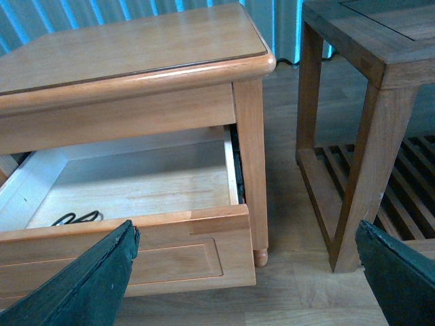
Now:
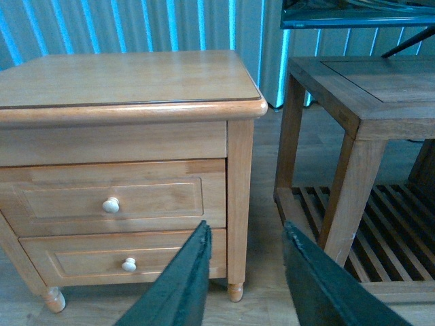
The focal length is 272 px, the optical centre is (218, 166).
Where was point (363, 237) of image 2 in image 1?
[393, 194]
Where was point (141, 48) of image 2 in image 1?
[146, 15]
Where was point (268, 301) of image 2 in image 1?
[294, 265]
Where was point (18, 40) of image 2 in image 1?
[23, 23]
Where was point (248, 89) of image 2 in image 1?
[253, 44]
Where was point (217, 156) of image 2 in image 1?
[226, 123]
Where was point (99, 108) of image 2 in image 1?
[95, 83]
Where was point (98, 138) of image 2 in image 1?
[100, 115]
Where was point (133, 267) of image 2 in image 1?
hidden
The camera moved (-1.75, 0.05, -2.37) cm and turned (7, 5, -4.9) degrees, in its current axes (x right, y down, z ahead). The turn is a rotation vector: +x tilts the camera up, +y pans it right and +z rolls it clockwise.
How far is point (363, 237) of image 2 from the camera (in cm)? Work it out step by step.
Same point in image 1: (393, 194)
Lens distortion: small
With the camera's turn undone = (393, 194) rotated by (-7, -5, 4.9) degrees = (360, 239)
Disparity in x = 360 - 363 = -3 px, too small to triangulate
Depth by eye ≈ 71.1 cm
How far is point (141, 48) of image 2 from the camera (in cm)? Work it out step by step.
Same point in image 1: (146, 15)
Lens distortion: small
With the camera's turn undone = (146, 15) rotated by (-7, -5, 4.9) degrees = (137, 47)
Disparity in x = 137 - 141 = -4 px, too small to triangulate
Depth by eye ≈ 144.4 cm
